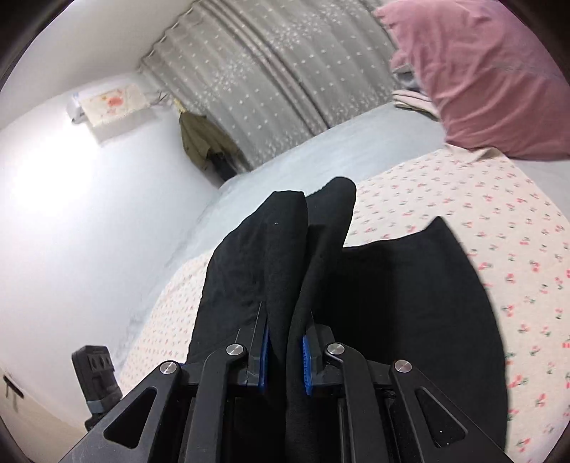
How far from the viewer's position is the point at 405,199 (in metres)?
0.36

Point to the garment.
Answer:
[278, 256]

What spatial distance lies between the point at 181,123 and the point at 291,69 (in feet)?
4.20

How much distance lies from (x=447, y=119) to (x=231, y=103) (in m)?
2.19

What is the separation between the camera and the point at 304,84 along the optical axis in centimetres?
163.0

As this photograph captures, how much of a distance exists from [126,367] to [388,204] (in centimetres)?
83.9

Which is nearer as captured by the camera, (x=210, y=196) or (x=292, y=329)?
(x=292, y=329)

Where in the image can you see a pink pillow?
[492, 78]

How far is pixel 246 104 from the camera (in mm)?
1857

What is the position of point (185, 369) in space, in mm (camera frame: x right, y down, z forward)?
(-37, 44, 67)

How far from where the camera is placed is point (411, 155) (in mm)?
446

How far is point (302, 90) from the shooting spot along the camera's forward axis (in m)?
1.67

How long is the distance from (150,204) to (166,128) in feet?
3.17

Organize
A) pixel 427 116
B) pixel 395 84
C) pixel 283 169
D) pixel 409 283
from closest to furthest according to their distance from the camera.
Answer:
pixel 409 283, pixel 427 116, pixel 283 169, pixel 395 84

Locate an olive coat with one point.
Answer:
(200, 142)

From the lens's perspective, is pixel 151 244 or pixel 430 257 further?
pixel 151 244

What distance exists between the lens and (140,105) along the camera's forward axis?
151.8 cm

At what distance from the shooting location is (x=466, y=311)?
0.14 metres

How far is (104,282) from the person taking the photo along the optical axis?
113.0 cm

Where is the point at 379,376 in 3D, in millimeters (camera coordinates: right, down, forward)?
(33, 44, 63)
